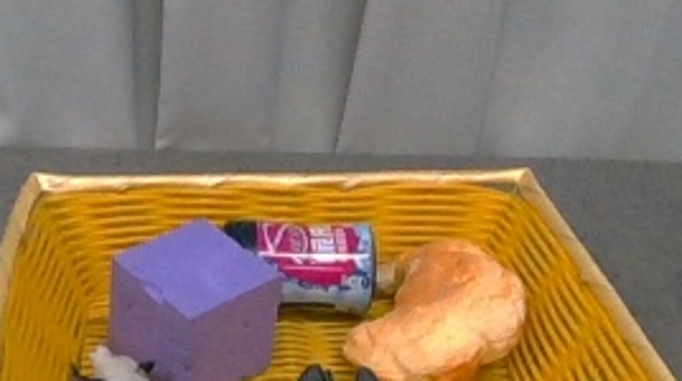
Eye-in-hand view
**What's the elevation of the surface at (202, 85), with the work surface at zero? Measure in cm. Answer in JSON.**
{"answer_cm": 5.3}

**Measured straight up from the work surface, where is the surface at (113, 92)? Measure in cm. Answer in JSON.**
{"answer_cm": 4.4}

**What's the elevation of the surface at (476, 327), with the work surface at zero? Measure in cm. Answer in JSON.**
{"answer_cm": 5.2}

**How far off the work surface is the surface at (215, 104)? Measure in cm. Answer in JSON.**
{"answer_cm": 3.8}

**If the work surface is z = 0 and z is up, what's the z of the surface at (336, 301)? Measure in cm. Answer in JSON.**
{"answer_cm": 2.8}

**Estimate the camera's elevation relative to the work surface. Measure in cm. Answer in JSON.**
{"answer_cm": 34.6}

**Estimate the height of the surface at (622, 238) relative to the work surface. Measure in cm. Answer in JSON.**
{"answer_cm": 0.0}

